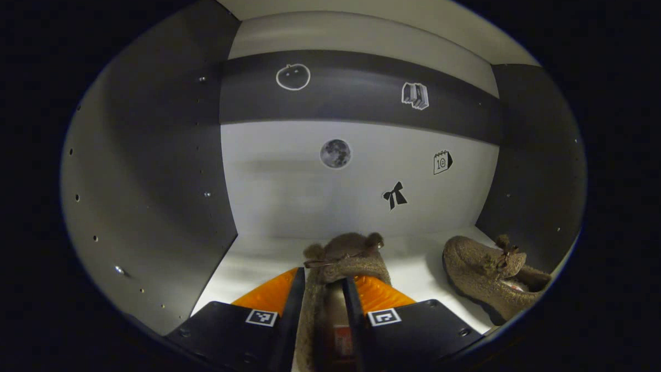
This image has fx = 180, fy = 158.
Question: For this image, determine the depth of the spot at pixel column 352, row 281. [millimeters] Just the number.
Answer: 114

Question: Say which is more distant from the camera: the spot at pixel column 413, row 243 or the spot at pixel column 228, row 109.
Answer: spot at pixel column 413, row 243

Question: In three-dimensional space, how far apart are the spot at pixel column 228, row 109 and the spot at pixel column 268, row 160, in millimeters? Just the number.
Answer: 104

Question: Let me check the distance from the spot at pixel column 273, row 171 to the spot at pixel column 352, row 281. [millimeters] Just the number.
Answer: 183

